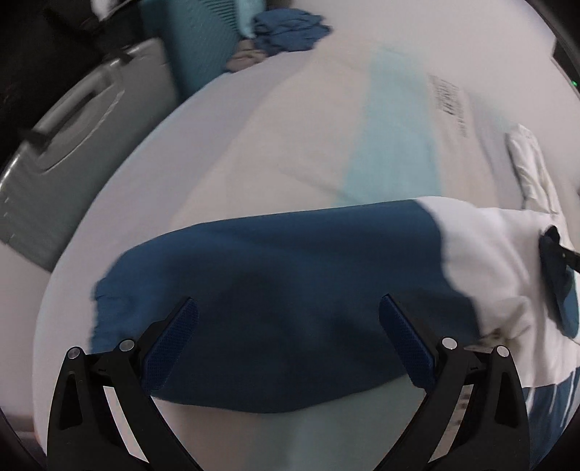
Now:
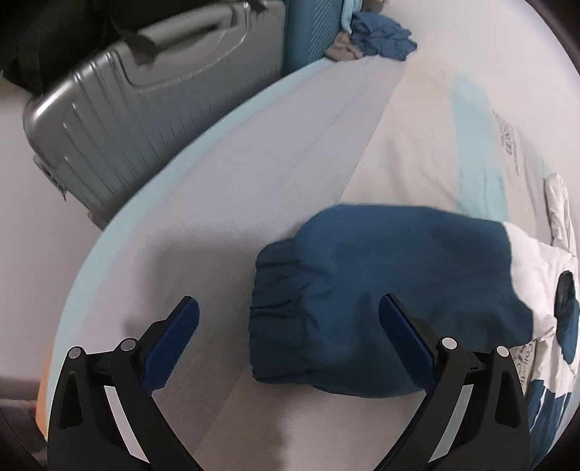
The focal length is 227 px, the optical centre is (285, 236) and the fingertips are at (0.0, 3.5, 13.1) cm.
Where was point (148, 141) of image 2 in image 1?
[65, 206]
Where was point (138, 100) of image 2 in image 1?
[48, 180]
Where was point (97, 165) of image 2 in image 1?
[34, 235]
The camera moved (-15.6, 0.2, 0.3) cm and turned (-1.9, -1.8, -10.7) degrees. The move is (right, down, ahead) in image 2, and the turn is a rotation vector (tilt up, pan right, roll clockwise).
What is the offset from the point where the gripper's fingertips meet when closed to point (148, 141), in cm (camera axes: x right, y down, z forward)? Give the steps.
Same point in image 1: (65, 206)
Lens distortion: too large to triangulate
Depth by eye ≈ 23.5 cm
Right of the camera ≈ -17.8 cm
Down from the camera ≈ -12.4 cm
Offset = (right, down, depth) - fingertips = (-17.8, -12.4, 23.5) - (0.0, 3.5, 13.1) = (-17.8, -15.9, 10.4) cm
Between the fingers? no
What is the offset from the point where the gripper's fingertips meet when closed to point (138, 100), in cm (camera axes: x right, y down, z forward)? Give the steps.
Same point in image 1: (48, 180)
Lens distortion: too large to triangulate
Depth by eye ≈ 18.4 cm
Right of the camera ≈ -17.1 cm
Down from the camera ≈ -15.7 cm
Offset = (right, down, depth) - fingertips = (-17.1, -15.7, 18.4) - (0.0, 3.5, 13.1) = (-17.1, -19.2, 5.3) cm
Between the fingers? no
